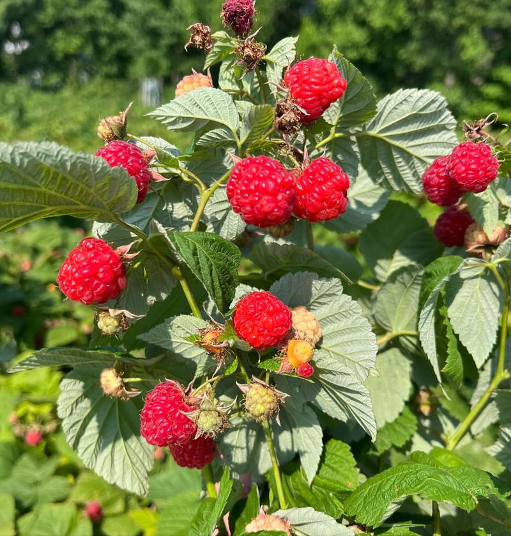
The camera's distance to the green stem seen at <167, 262> comes out to 0.269 m.
The real width of the unripe green raspberry seen at <261, 400> is roughly 0.012 m.
The green stem seen at <167, 262> and the berry stem seen at <274, 464> sit about 0.078 m from each other.
The width of the ripe red raspberry seen at <261, 191> is 0.021 m.
